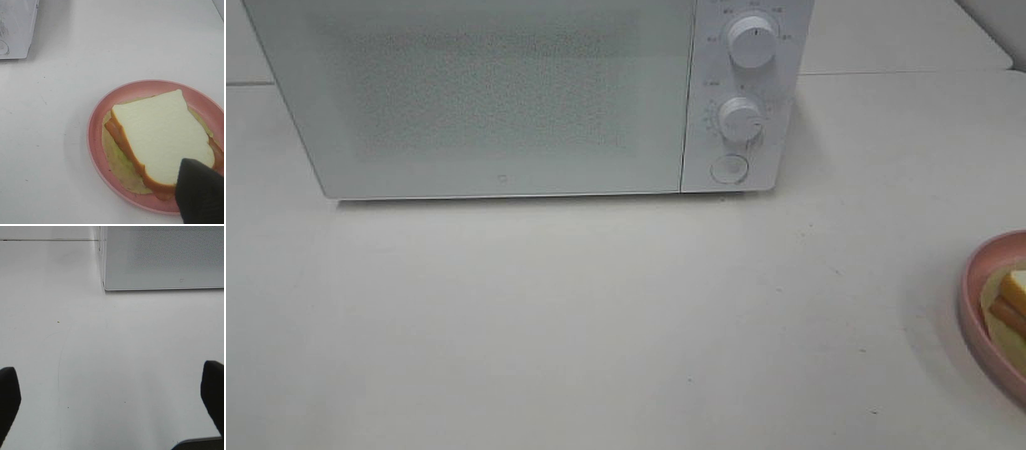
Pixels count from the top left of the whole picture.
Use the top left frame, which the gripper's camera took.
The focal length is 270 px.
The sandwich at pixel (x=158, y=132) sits 0.256m from the gripper's fingertips.
